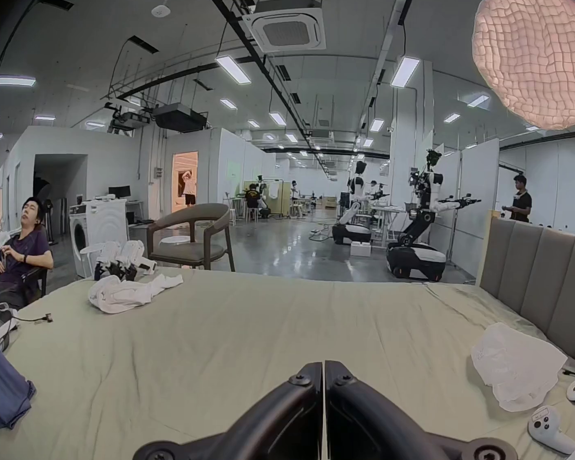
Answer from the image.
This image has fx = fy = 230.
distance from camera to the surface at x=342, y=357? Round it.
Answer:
0.46 metres
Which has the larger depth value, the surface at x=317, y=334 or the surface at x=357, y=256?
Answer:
The surface at x=357, y=256
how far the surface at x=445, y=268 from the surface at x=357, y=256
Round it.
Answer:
1.34 metres
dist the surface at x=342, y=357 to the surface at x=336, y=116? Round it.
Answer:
8.47 metres
